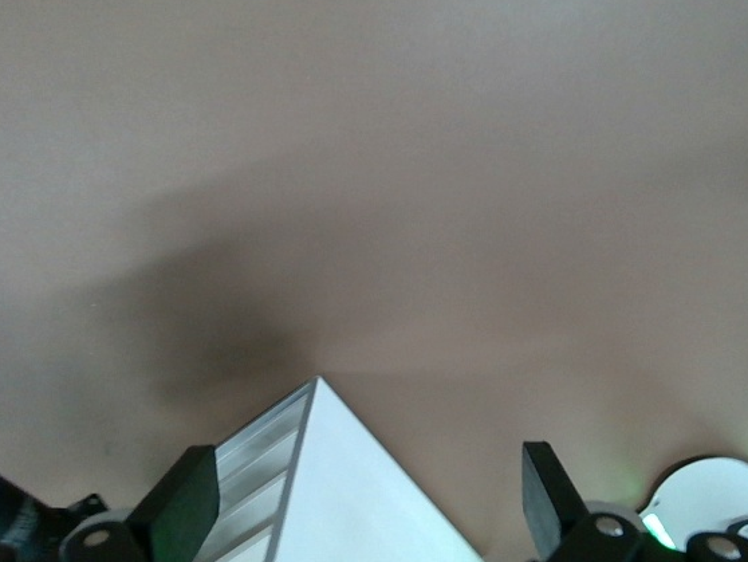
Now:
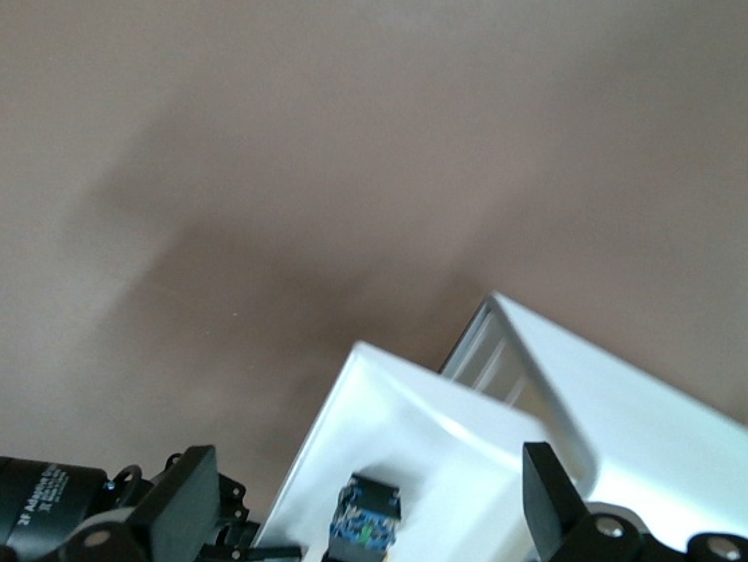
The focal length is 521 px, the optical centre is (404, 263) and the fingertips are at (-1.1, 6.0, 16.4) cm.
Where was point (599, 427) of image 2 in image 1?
[298, 546]
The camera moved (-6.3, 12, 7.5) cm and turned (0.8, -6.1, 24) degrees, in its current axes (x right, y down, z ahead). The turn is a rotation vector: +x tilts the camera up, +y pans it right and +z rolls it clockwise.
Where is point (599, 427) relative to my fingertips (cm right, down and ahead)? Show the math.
Match in image 1: (298, 546)
Lens distortion: small
Without the rotation = (298, 546) rotated by (-0.8, 6.1, -24) degrees = (478, 562)
Disparity in y = 562 − 427 = 135 px
Pixels from centre = 562 − 263 = 299 px
Depth = (focal length × move down − pixels from centre × move ahead) ÷ disparity = (521 × 12 − 299 × 7.5) ÷ 135 = (6252 − 2242.5) ÷ 135 = 4009.5 ÷ 135 = 29.7 cm
Right of the camera ≈ 11.3 cm
Down from the camera ≈ 9.4 cm
From the fingertips = (right, down, depth) − fingertips = (11.3, 9.4, 29.7) − (-1.1, 6.0, 16.4) = (12.4, 3.4, 13.3) cm
Between the fingers? no
